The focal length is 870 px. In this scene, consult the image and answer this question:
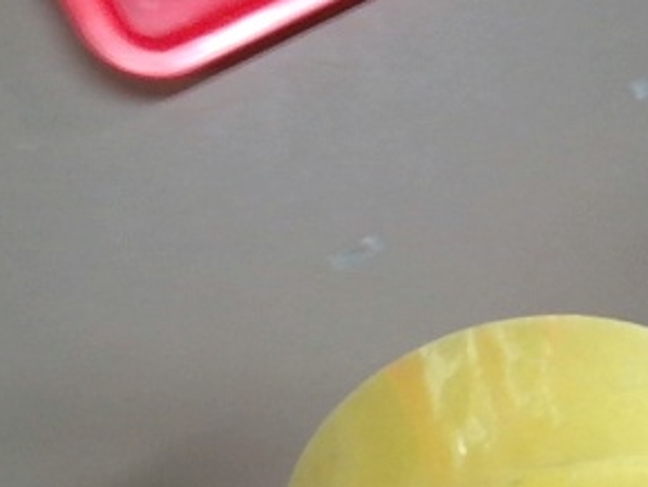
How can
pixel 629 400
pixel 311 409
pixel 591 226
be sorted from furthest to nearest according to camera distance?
pixel 591 226 > pixel 311 409 > pixel 629 400

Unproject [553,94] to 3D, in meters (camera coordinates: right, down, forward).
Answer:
(0.133, -0.085, 0.512)

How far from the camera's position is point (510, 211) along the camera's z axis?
1.660ft

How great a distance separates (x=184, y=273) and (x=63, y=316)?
65mm

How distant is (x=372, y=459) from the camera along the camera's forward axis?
0.137 metres

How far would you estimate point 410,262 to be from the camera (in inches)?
19.33

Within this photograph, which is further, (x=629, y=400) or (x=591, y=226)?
(x=591, y=226)

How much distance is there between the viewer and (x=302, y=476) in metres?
0.157

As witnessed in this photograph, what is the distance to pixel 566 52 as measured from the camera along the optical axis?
514mm

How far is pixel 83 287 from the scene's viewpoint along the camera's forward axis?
0.450 meters

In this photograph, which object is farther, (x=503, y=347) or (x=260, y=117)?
(x=260, y=117)

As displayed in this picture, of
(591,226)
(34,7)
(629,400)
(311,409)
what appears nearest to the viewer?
(629,400)

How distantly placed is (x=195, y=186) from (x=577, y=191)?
0.733 ft

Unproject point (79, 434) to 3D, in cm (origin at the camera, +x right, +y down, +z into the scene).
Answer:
(-12.7, 10.0, 44.8)

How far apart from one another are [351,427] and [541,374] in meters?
0.036

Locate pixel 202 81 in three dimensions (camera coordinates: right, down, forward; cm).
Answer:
(-6.2, -8.2, 46.5)

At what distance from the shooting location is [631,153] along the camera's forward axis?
1.721ft

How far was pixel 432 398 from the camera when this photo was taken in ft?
0.465

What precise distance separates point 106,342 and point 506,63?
27.0 cm

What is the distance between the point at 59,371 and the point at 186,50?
174mm

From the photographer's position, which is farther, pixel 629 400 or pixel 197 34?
pixel 197 34

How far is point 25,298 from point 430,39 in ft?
0.841

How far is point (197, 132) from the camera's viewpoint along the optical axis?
1.523 feet
